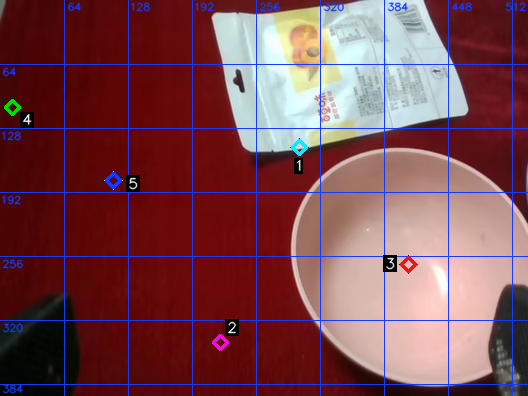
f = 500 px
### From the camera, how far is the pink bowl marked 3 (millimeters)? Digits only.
364

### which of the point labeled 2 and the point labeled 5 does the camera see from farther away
point labeled 5

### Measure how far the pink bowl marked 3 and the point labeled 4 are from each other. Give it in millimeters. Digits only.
346

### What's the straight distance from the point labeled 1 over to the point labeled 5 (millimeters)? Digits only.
150

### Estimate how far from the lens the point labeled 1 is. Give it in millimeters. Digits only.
409

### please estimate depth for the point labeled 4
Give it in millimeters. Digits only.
424

